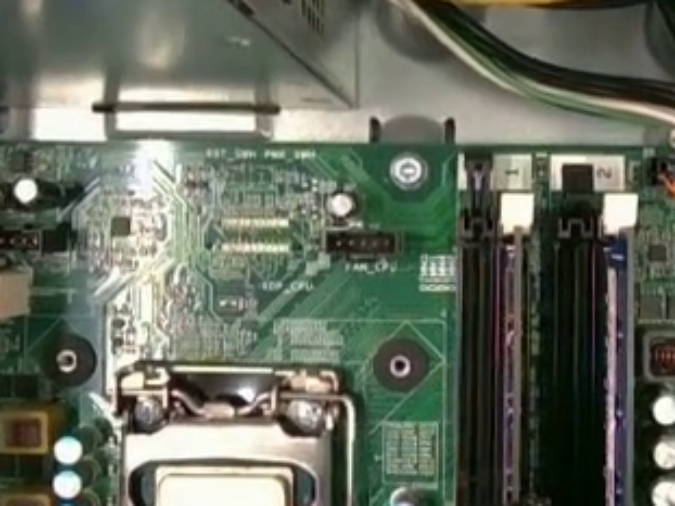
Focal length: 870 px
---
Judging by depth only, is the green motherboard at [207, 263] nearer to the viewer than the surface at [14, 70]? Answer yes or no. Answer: No.
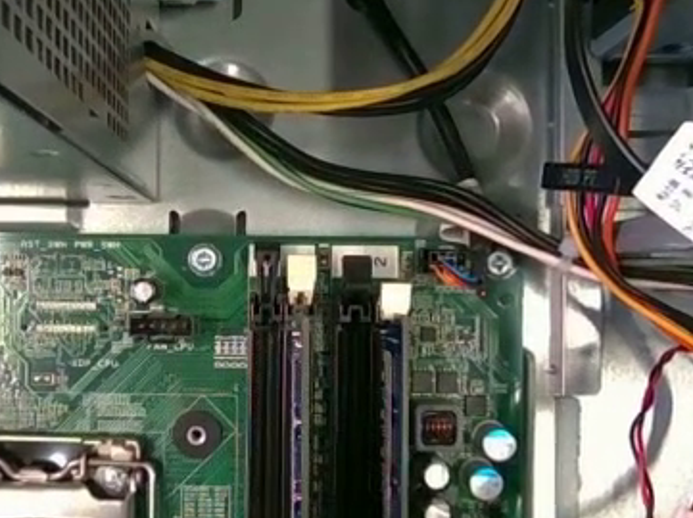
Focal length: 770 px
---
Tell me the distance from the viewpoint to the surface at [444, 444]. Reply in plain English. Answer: Seen from the camera, the surface at [444, 444] lies at a depth of 0.181 meters.
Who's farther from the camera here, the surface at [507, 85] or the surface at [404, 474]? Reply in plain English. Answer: Of the surface at [507, 85] and the surface at [404, 474], the one farther from the camera is the surface at [507, 85].
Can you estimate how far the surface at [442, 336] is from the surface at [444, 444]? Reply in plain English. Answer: The estimated distance from the surface at [442, 336] to the surface at [444, 444] is 0.026 meters.
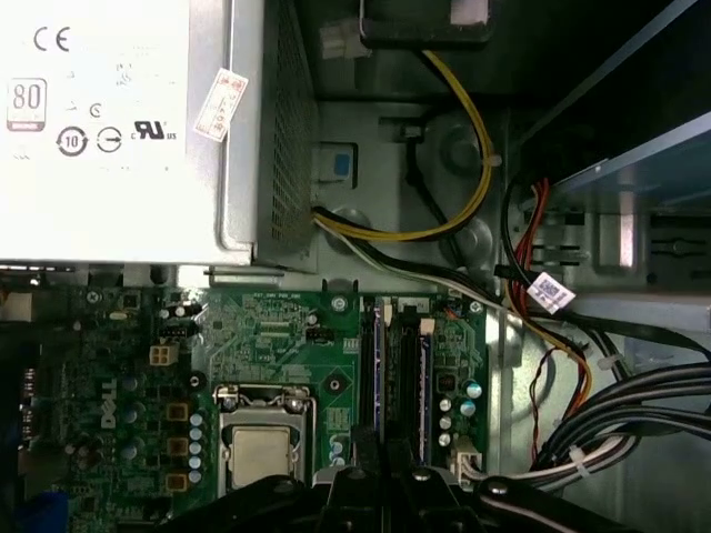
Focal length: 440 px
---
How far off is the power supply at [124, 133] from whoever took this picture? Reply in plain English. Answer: The camera is separated from the power supply at [124, 133] by 0.095 meters.
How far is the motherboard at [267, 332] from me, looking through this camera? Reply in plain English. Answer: The motherboard at [267, 332] lies at roughly 0.235 meters from the camera.
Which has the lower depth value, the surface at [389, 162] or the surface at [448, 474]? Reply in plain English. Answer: Looking at the surface at [389, 162] and the surface at [448, 474], the camera sits closer to the surface at [448, 474].
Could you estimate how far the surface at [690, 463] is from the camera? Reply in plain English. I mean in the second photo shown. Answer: The scene depth at the surface at [690, 463] is 0.212 meters.
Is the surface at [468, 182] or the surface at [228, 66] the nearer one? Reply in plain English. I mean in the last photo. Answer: From the camera's viewpoint, the closer of the surface at [468, 182] and the surface at [228, 66] is the surface at [228, 66].
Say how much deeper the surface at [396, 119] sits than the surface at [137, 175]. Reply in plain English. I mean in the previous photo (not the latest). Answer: Depth-wise, the surface at [396, 119] exceeds the surface at [137, 175] by 0.030 meters.
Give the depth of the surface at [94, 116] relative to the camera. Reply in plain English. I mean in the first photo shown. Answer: The scene depth at the surface at [94, 116] is 0.208 meters.
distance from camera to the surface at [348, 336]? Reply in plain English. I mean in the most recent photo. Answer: Measured from the camera, the surface at [348, 336] is 0.234 meters away.
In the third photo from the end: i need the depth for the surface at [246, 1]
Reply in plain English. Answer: Seen from the camera, the surface at [246, 1] lies at a depth of 0.112 meters.
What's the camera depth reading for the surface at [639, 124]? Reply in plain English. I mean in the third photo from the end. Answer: The distance from the camera to the surface at [639, 124] is 0.183 meters.
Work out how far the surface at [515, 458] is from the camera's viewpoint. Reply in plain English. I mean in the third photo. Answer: From the lens, the surface at [515, 458] is about 0.243 meters away.
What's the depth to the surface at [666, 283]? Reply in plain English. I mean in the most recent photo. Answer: The distance from the camera to the surface at [666, 283] is 0.240 meters.
